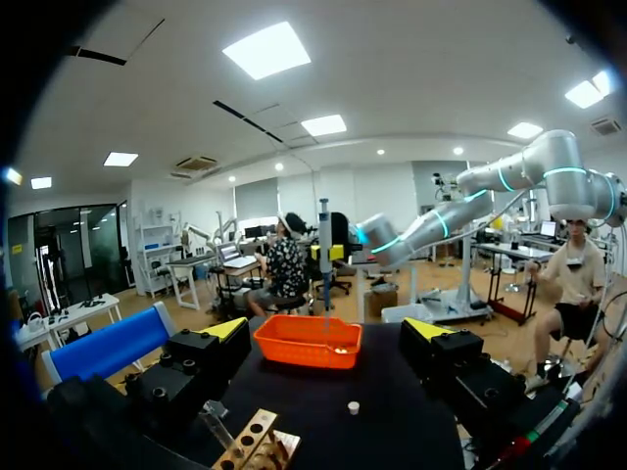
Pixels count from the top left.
how much behind point (448, 306) is point (338, 189)
Use m. Number only.
3.24
For this image, determine the depth of point (420, 265). Use m. Number only.
4.17
is point (254, 300) nearer to camera compared to point (332, 391)
Write 1 for yes and 0 for no.
0
From the camera's point of view, is point (403, 392) or point (398, 363) farther away?
point (398, 363)
